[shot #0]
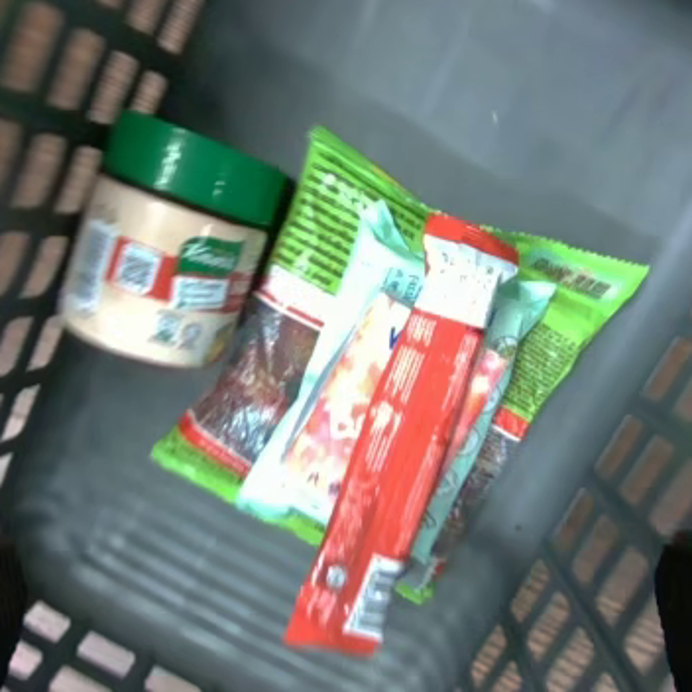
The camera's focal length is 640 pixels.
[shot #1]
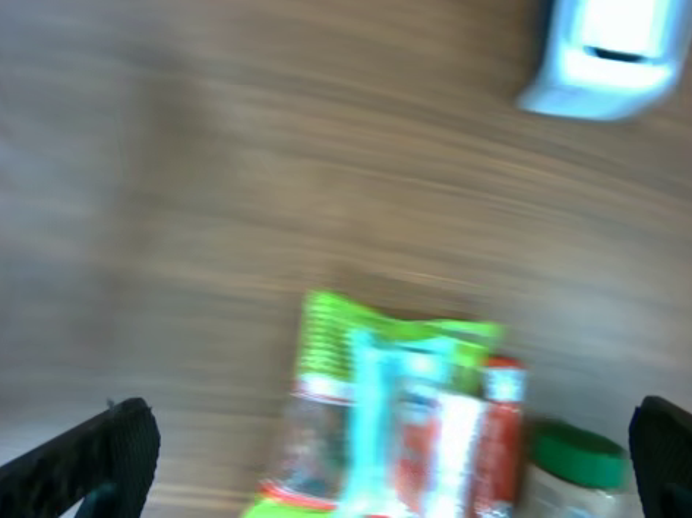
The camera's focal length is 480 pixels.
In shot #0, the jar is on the left.
